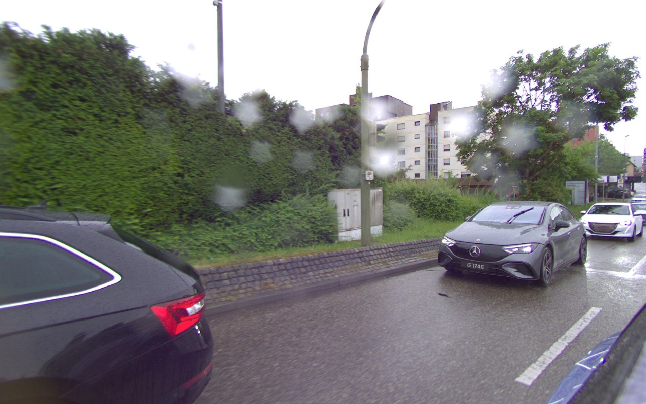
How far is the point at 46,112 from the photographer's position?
4.83 m

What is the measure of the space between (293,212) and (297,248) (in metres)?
1.19

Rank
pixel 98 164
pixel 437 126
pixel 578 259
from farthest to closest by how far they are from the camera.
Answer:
pixel 437 126 > pixel 578 259 > pixel 98 164

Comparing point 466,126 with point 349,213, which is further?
point 466,126

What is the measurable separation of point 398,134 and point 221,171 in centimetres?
7149

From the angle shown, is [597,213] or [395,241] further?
[597,213]

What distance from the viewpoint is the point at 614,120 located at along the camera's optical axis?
1744 centimetres

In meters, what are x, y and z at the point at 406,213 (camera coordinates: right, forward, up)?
(3.02, 11.45, -0.51)

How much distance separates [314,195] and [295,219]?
116cm

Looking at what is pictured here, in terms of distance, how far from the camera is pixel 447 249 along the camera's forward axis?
6.73 metres

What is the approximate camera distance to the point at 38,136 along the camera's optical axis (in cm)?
458

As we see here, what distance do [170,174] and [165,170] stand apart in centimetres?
46

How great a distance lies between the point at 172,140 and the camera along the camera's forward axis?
606 centimetres

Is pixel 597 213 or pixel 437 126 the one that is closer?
pixel 597 213

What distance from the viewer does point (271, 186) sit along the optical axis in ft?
25.6

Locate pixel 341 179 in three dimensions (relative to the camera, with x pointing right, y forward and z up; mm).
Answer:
(681, 10041, 533)

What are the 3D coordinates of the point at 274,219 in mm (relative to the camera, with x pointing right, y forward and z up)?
(-955, 7205, -433)

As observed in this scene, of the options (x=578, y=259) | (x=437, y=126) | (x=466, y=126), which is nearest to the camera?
(x=578, y=259)

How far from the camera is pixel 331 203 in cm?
845

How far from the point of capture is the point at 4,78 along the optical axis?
14.9 ft

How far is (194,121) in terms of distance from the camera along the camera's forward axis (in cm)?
659

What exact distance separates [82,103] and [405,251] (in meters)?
6.97

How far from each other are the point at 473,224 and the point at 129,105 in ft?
22.7
